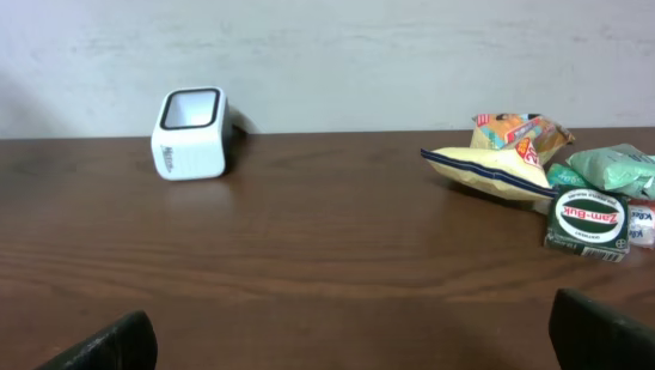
> How far back from the lens is the point at (177, 109) (mm)? Format: JSON
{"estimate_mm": 522}
> does the camera sit more than 200 mm from the point at (292, 327)
Format: JSON
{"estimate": true}
> How much distance separates the camera from the point at (293, 343) (mm)? Format: JSON
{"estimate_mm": 284}
> What's the distance from my viewpoint to the point at (594, 17) (mm)? Format: JSON
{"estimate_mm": 492}
